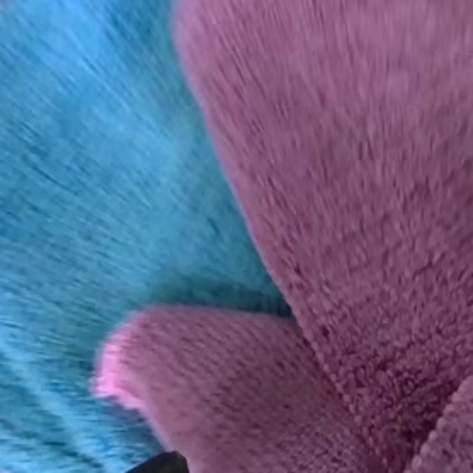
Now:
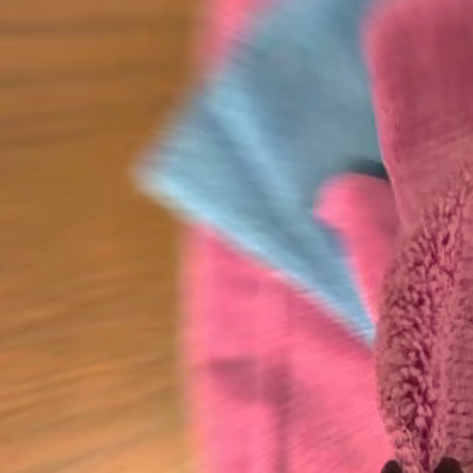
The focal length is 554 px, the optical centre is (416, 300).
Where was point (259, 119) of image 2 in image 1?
out of view
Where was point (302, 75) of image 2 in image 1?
[53, 124]
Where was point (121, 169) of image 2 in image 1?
out of view
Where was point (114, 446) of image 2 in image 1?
out of view
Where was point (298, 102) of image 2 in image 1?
[44, 176]
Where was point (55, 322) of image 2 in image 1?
out of view
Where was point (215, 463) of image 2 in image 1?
out of view
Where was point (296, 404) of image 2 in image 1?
out of view
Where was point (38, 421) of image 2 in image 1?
out of view
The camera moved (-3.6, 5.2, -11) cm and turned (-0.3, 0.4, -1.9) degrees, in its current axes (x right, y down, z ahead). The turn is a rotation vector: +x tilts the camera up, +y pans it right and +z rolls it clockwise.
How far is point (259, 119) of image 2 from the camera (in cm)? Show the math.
In image 1: out of view, so can't triangulate
Estimated depth ≈ 23.2 cm
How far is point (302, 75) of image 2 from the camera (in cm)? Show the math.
In image 1: (53, 124)
Lens distortion: too large to triangulate
Estimated depth ≈ 23.9 cm
